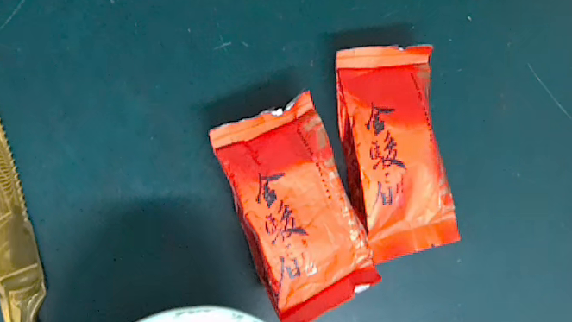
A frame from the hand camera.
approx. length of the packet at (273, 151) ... 0.094 m.
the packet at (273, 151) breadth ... 0.050 m.
